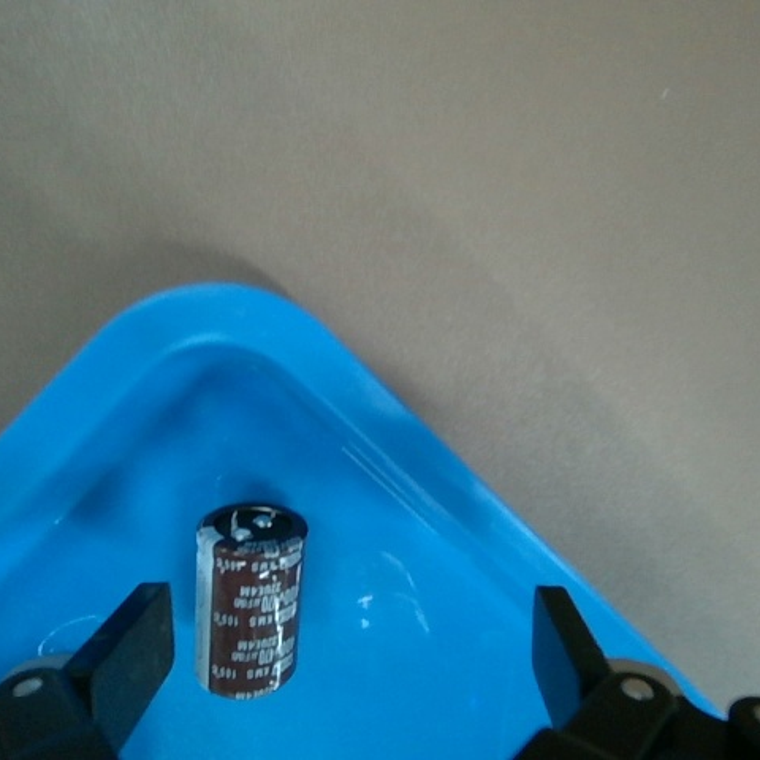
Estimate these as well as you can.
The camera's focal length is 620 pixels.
> Which way must the camera pan, left or right, for the capacitor to leave the frame without ever passing the middle?
Right
> Pulling the capacitor toward the side edge of the photo it's closest to: right or left?
Left
> Suppose the arm on whichever side of the frame is closer handles the blue tray at column 216, row 396. Is that the right-side arm?
No
